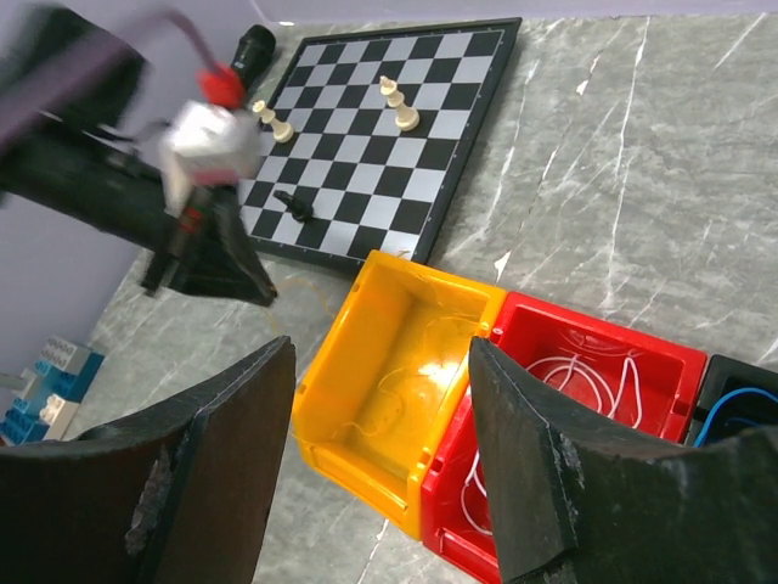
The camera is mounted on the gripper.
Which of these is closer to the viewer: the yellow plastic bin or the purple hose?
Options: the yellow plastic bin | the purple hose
the purple hose
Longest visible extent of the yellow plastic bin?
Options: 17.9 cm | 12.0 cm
17.9 cm
